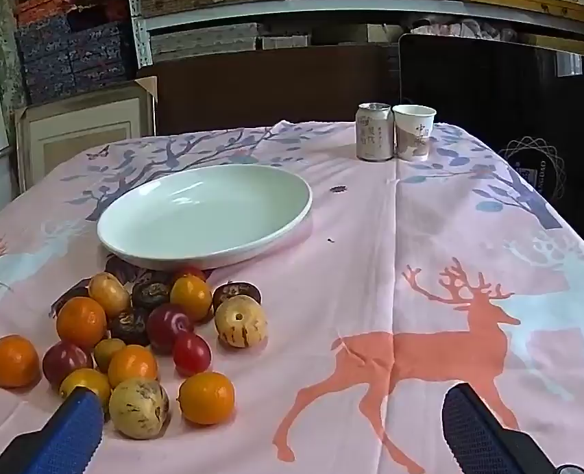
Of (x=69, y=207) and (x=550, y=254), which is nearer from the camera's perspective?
(x=550, y=254)

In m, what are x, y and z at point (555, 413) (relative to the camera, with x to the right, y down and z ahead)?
(0.180, 0.114, 0.226)

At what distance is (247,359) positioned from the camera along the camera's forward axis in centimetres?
30.9

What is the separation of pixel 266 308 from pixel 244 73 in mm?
1218

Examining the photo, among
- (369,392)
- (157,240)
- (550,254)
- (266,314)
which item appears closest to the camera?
(369,392)

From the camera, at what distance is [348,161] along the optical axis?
69.1 centimetres

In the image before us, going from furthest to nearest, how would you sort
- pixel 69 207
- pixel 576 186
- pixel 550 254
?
pixel 576 186
pixel 69 207
pixel 550 254

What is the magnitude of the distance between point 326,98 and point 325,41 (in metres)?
0.24

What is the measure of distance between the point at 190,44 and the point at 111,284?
4.320ft

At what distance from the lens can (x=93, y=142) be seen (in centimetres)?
144.9

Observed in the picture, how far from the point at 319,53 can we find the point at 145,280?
1.20 metres

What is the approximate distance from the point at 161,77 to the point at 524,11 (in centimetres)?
134.0

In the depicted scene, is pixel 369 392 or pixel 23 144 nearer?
pixel 369 392

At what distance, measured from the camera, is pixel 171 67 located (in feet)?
4.60

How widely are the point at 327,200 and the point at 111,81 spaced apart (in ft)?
4.46

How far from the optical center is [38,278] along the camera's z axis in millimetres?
428

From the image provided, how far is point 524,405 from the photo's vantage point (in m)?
0.24

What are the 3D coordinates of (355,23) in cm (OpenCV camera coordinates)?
(23.8, -79.3, 141.3)

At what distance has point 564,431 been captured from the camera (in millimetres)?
212

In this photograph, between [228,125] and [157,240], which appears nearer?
[157,240]

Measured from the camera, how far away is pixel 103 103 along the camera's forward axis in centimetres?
141.6

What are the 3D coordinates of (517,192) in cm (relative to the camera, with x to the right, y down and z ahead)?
(31.1, -6.7, 52.3)

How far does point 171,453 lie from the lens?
226 millimetres
